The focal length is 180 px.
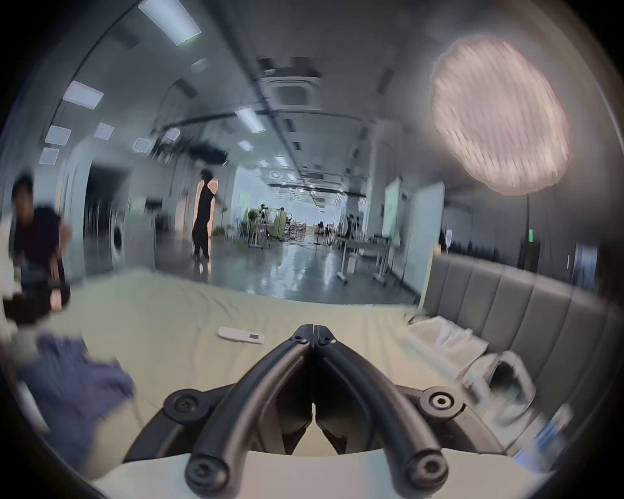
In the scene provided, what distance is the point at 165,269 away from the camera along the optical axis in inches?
103.00

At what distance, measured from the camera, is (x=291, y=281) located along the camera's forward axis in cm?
296.8

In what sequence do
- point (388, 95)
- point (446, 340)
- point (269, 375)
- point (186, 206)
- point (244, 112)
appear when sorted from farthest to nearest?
point (186, 206), point (244, 112), point (388, 95), point (446, 340), point (269, 375)

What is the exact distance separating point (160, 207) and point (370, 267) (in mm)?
7576

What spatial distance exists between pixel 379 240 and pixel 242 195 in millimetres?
5016

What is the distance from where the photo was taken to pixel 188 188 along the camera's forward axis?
568.5 cm

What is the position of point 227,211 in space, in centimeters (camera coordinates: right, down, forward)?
(-303.6, -139.0, 612.9)

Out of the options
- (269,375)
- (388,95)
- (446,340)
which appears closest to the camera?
(269,375)

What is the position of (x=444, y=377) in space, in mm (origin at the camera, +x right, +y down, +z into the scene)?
(410, 393, 383)

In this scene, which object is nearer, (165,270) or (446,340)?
(446,340)

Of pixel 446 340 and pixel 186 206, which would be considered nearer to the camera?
pixel 446 340

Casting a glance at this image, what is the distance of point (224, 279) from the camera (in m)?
2.64

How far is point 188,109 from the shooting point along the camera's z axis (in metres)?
3.32

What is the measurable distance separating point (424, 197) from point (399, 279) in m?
1.73

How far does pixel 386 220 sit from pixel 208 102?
210.95 inches

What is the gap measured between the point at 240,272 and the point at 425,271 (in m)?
3.12

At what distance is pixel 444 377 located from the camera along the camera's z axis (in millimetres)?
380

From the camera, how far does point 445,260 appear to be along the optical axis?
791mm

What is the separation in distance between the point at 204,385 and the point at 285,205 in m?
6.29

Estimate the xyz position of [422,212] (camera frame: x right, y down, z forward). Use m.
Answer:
(1.913, -0.641, 2.799)

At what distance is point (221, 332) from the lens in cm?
57.1

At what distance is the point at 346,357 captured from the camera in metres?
0.07

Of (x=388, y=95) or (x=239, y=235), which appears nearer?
(x=388, y=95)
